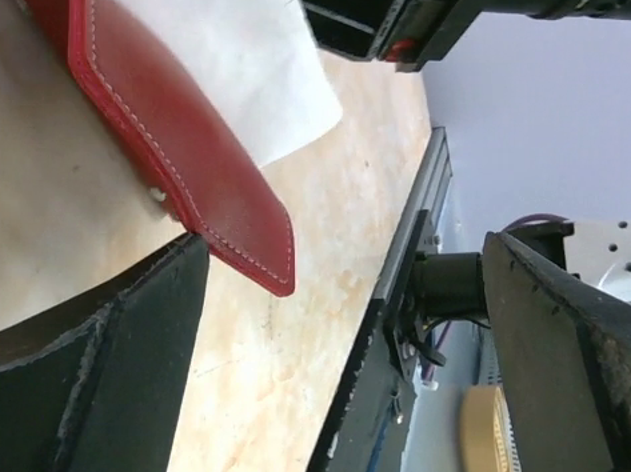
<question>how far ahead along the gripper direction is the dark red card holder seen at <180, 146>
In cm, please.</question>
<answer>1.5 cm</answer>
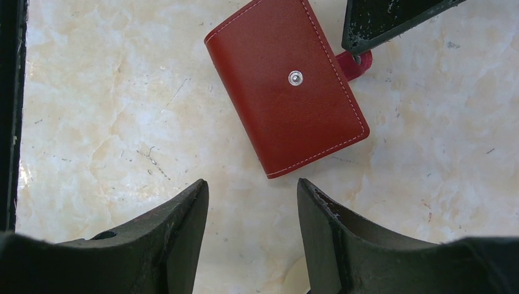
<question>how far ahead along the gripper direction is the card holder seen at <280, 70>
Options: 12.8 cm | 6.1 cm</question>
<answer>6.1 cm</answer>
